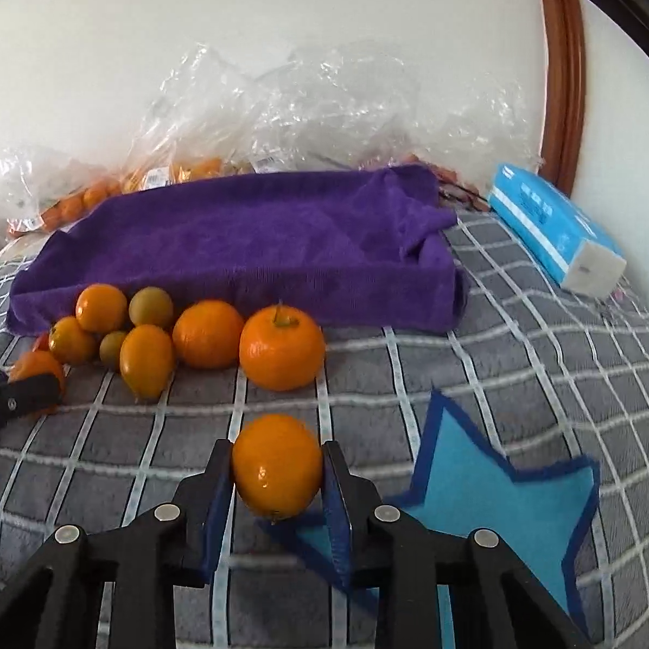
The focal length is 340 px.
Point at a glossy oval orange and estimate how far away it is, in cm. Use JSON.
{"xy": [277, 465], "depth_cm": 9.9}
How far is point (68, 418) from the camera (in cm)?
16.6
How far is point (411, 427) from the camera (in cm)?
14.8
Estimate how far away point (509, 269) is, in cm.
21.8
